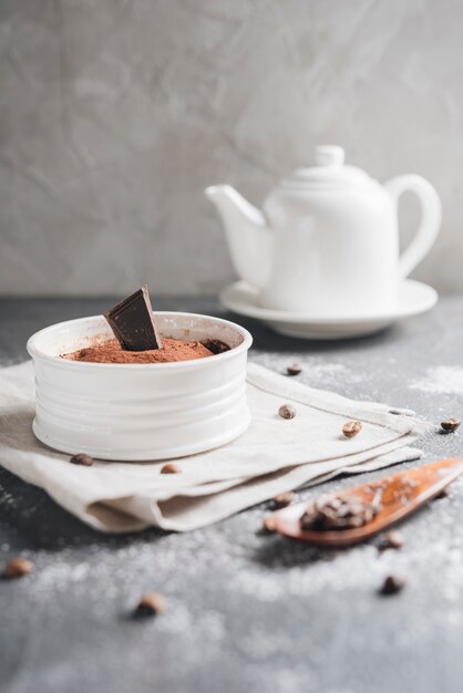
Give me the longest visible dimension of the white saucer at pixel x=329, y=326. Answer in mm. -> 142 millimeters
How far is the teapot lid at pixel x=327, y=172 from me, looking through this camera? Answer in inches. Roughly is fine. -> 36 inches
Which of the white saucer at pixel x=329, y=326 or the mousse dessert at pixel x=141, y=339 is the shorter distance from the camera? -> the mousse dessert
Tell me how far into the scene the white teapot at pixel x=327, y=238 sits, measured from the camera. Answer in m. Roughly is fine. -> 0.90 meters
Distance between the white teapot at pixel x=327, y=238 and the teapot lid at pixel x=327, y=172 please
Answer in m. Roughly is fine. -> 0.05 meters
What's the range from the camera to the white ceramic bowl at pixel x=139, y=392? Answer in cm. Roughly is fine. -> 69 centimeters
